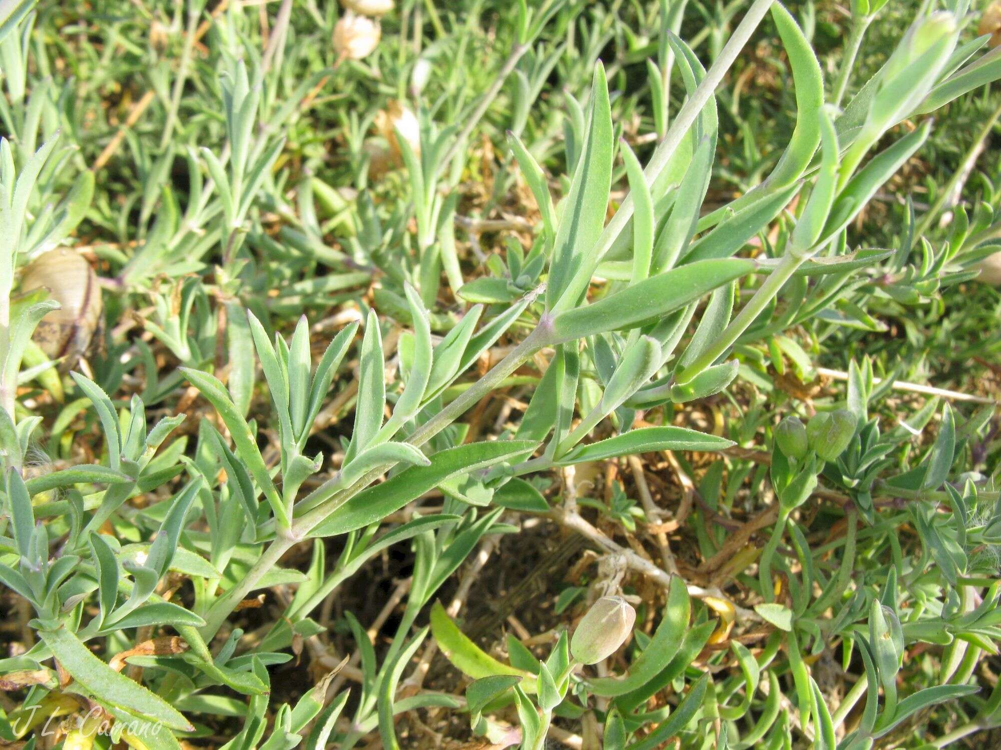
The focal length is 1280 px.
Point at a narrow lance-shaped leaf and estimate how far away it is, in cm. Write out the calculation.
Location: (583, 199)
Edge pixels: (557, 309), (603, 69)
Size in pixels = √((603 - 557)² + (309 - 69)²) = 244 px
Real size ≈ 3.9 cm
Depth = focal length × real size / size in pixels = 1280 × 3.9 / 244 = 20.5 cm
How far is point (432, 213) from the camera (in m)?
0.328
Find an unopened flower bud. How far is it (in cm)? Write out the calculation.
Location: (602, 630)
Edge pixels: (576, 659), (625, 601)
Size in pixels = √((625 - 576)² + (659 - 601)²) = 76 px
Real size ≈ 1.3 cm
Depth = focal length × real size / size in pixels = 1280 × 1.3 / 76 = 21.9 cm
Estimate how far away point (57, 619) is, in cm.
20.9
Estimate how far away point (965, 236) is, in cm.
29.3
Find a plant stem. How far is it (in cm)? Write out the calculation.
Location: (369, 477)
Edge pixels: (201, 630), (546, 327)
Size in pixels = √((546 - 201)² + (630 - 327)²) = 459 px
Real size ≈ 7.5 cm
Depth = focal length × real size / size in pixels = 1280 × 7.5 / 459 = 20.9 cm
